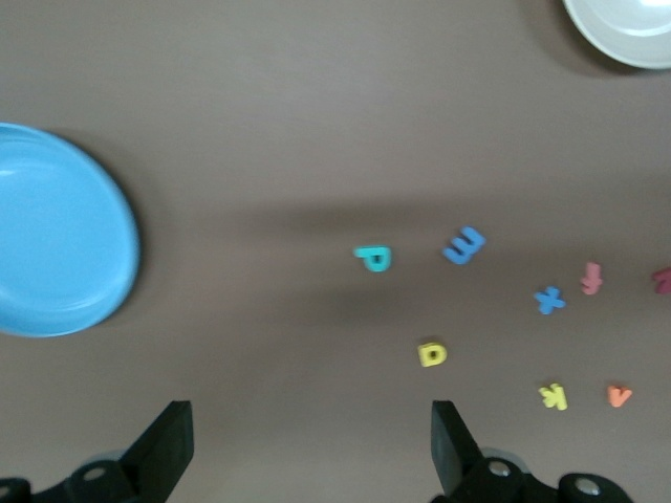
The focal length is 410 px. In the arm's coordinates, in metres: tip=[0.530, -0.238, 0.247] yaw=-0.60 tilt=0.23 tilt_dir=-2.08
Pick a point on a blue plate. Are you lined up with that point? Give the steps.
Blue plate: at (68, 231)
Spot straight below the gripper: (322, 239)
Error right in the picture ≈ -0.242 m
Error up in the picture ≈ 0.017 m
Picture right, in the arm's axes = (cos(yaw), sin(yaw)) = (cos(-0.60), sin(-0.60)) = (0.825, -0.565)
Picture up, in the arm's axes = (-sin(yaw), cos(yaw)) = (0.565, 0.825)
Move = error right · picture right + error up · picture up = -0.242 · (0.825, -0.565) + 0.017 · (0.565, 0.825) = (-0.190, 0.151) m
Goal = tip + move = (0.530, -0.238) + (-0.190, 0.151) = (0.340, -0.087) m
Distance to move = √((-0.190)² + 0.151²) = 0.243 m
Lined up (within 0.02 m)? 0.243 ≥ 0.02, so no
